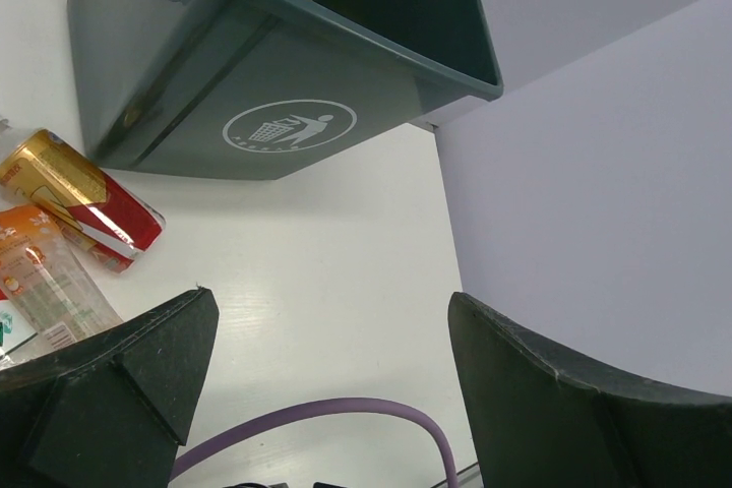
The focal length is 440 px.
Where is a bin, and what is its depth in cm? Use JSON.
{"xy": [232, 86], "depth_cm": 33.2}
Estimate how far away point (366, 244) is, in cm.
76.4
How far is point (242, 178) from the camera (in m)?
0.598
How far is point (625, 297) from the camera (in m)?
0.796
